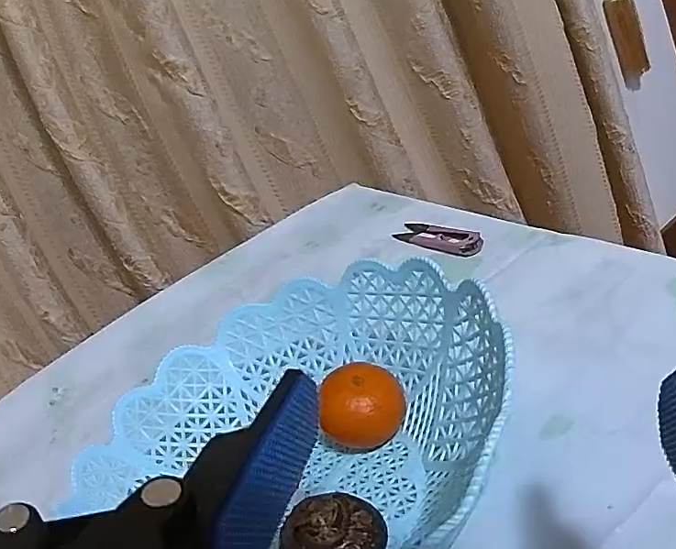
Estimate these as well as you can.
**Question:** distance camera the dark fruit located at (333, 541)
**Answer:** roughly 18 centimetres

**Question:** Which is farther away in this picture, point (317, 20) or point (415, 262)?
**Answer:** point (317, 20)

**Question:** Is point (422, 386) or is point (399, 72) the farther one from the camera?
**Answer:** point (399, 72)

